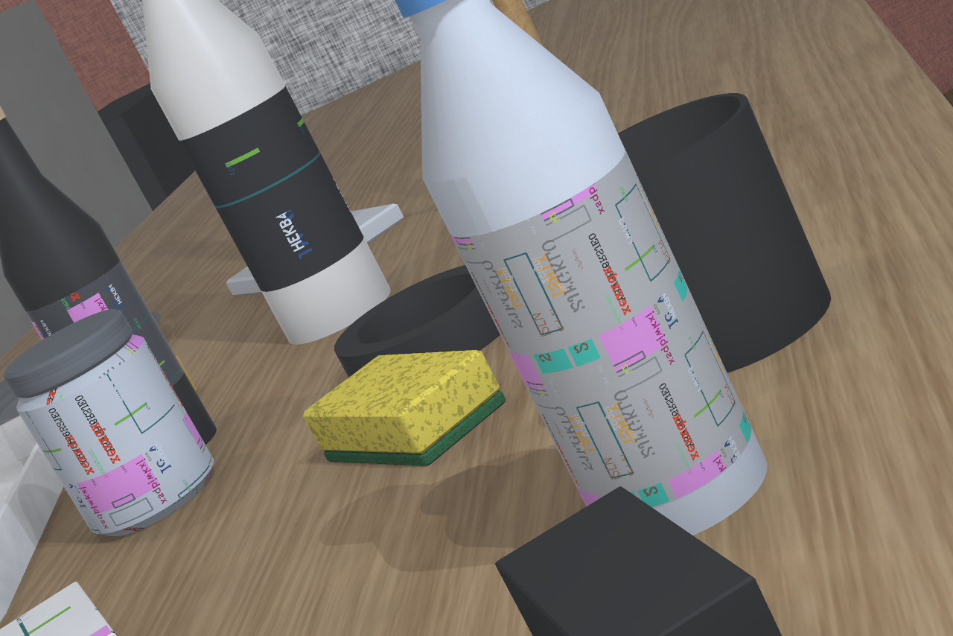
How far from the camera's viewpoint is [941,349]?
562 millimetres

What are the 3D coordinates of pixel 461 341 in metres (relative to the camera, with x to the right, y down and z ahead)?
(-0.008, 0.012, 0.802)

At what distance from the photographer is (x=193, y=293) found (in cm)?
130.6

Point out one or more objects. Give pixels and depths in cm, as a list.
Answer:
- jar [109,424]: 77.3 cm

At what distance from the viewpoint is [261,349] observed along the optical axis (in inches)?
40.22

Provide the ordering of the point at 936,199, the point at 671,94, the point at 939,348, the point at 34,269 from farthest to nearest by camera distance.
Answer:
the point at 671,94, the point at 34,269, the point at 936,199, the point at 939,348

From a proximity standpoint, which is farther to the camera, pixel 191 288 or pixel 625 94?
pixel 191 288

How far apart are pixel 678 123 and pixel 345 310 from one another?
352mm

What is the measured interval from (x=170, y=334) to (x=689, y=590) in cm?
84.1

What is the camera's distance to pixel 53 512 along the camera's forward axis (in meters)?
0.896

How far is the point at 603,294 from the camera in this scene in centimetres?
49.4

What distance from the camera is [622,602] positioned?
424 millimetres

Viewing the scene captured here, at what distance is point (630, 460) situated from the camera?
20.19 inches

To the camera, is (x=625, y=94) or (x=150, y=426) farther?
(x=625, y=94)

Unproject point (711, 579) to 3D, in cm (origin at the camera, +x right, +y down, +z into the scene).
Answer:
(6.4, 7.1, 41.3)

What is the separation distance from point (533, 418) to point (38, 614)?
0.764 feet

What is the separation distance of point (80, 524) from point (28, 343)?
0.637 m

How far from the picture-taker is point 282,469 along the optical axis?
77.9 centimetres
